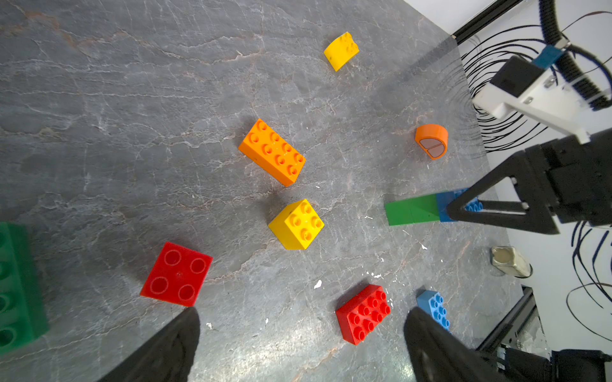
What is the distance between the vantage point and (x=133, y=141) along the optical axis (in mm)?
170

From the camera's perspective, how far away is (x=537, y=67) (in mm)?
185

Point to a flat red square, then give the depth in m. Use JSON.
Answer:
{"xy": [177, 274], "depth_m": 0.137}

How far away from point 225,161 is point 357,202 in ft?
0.58

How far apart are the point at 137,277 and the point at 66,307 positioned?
3.7 centimetres

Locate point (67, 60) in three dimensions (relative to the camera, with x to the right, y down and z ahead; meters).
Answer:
(-0.174, -0.092, 0.157)

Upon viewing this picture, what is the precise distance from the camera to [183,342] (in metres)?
0.08

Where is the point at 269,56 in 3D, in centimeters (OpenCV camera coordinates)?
(-4.1, -15.5, 25.8)

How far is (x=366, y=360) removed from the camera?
0.25m

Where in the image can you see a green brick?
[16,284]

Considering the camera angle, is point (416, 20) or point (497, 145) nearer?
point (416, 20)

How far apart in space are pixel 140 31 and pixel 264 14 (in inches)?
5.74

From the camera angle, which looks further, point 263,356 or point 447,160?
point 447,160

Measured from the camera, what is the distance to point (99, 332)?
0.14 meters

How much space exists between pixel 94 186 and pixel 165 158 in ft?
0.16

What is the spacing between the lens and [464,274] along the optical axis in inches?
16.14

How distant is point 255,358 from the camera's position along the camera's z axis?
0.612 ft

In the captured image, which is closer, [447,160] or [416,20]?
[447,160]

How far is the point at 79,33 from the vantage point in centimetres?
16.4
